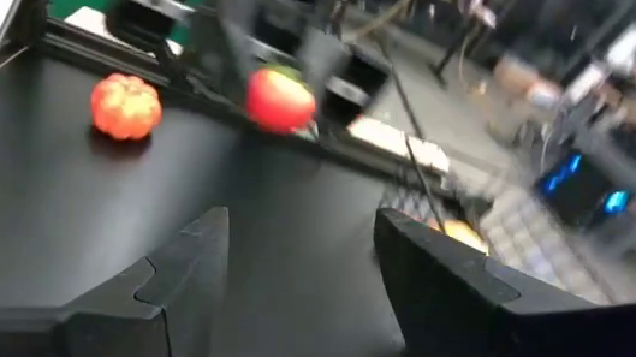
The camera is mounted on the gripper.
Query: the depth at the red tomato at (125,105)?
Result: 447 mm.
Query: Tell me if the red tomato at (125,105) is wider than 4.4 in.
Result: nope
